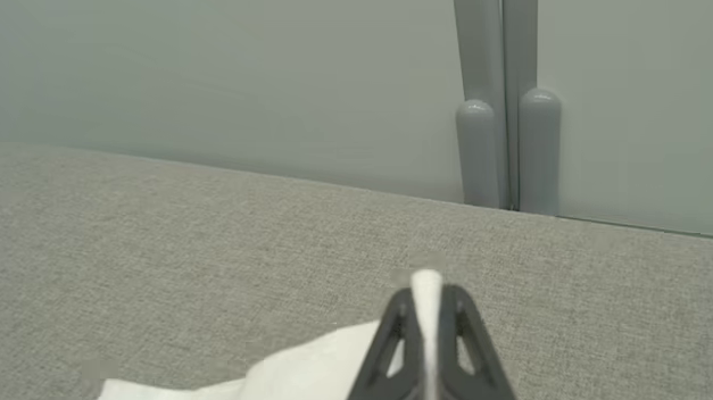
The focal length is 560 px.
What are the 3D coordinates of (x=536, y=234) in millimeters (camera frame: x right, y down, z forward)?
(76, 15, 233)

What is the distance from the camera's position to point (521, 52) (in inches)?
19.28

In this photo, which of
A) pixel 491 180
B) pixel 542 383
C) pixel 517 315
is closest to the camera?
pixel 542 383

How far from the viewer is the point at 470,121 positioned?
54.1cm

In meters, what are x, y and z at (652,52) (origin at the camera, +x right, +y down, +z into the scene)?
(0.236, -0.118, 0.440)

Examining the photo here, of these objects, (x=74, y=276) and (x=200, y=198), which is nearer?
(x=74, y=276)

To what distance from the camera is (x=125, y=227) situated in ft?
0.93

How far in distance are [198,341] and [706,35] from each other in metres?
0.42

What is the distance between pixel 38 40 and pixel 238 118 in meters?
0.27

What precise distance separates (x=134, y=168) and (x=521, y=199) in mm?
392

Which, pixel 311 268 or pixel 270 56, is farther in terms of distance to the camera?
pixel 270 56

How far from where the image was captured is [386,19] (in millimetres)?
512

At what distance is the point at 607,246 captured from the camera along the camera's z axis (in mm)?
220

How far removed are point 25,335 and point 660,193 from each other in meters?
0.52

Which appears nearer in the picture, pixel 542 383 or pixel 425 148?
pixel 542 383

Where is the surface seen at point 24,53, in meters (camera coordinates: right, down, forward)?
(-0.417, -0.183, 0.762)

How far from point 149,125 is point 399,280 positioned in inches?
24.27

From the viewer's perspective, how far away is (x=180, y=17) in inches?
24.03

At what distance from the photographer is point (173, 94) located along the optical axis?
699 millimetres

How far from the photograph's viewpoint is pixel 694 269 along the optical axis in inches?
7.90

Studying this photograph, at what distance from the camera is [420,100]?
0.56 metres

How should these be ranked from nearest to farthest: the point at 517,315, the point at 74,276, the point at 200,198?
the point at 517,315, the point at 74,276, the point at 200,198

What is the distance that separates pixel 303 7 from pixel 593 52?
0.855 ft
